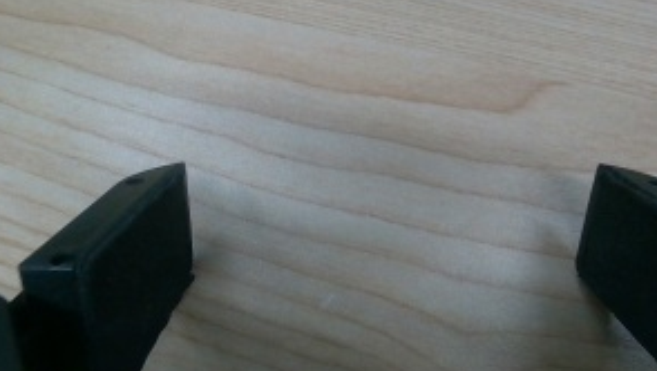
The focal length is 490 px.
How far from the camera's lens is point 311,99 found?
0.393 ft

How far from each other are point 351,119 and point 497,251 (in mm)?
45

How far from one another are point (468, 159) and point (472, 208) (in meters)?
0.012

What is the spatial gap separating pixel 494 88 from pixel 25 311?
106 millimetres

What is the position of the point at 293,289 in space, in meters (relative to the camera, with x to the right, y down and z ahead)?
(-0.007, 0.021, 0.100)

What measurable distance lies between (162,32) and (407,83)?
6.8 centimetres

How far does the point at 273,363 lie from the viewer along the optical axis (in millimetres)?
94

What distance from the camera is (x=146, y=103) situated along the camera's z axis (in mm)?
121

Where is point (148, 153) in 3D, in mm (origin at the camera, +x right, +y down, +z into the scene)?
(-42, -8, 115)

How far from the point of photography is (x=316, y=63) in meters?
0.125

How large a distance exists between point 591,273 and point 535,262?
0.010 m

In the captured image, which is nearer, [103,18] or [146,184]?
[146,184]

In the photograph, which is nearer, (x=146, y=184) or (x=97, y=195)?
(x=146, y=184)

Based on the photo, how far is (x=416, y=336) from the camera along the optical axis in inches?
3.73

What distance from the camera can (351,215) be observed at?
10.6 centimetres

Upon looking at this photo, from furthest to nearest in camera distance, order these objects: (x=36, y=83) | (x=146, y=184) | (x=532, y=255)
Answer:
(x=36, y=83) → (x=532, y=255) → (x=146, y=184)

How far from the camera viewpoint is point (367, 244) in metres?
0.103

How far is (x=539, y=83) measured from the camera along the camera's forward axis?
0.120m

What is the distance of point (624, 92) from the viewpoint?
0.387ft

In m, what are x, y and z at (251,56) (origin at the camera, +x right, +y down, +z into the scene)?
(-0.020, -0.034, 0.127)

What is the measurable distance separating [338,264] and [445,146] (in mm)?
38

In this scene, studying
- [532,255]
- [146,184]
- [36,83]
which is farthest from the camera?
[36,83]
